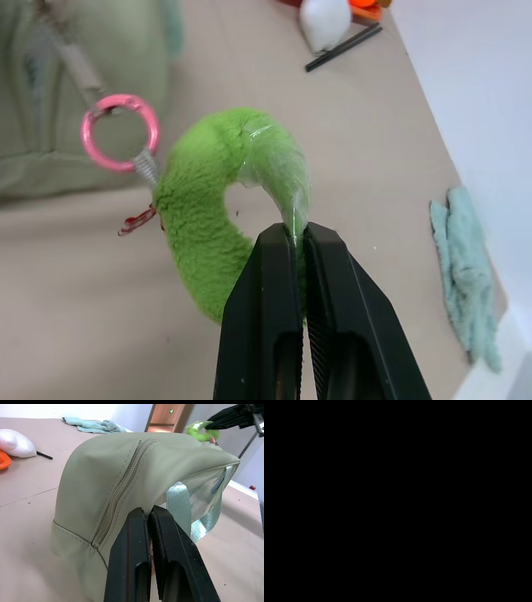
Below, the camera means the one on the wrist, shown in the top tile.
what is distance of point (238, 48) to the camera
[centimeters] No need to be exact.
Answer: 35 centimeters
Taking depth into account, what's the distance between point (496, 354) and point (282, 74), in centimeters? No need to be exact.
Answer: 51 centimeters
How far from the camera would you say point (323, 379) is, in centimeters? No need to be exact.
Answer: 7 centimeters
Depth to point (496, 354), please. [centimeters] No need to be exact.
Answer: 48 centimeters
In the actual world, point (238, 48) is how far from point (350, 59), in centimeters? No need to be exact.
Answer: 20 centimeters
